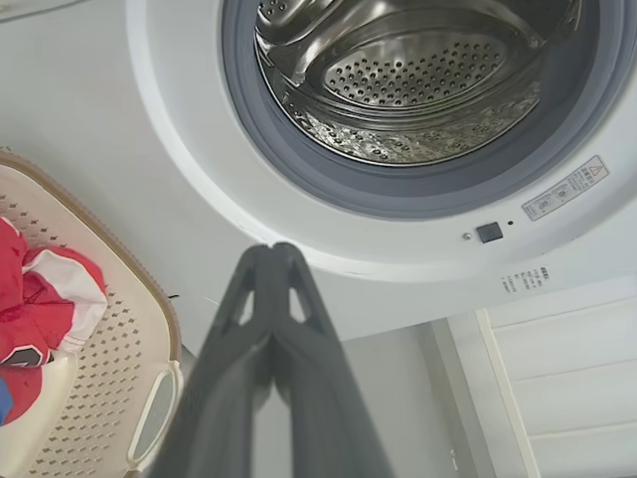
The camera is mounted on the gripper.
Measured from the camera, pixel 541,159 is 18.5 inches away.
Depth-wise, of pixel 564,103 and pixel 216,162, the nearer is pixel 564,103.
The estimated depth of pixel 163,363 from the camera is 20.8 inches.
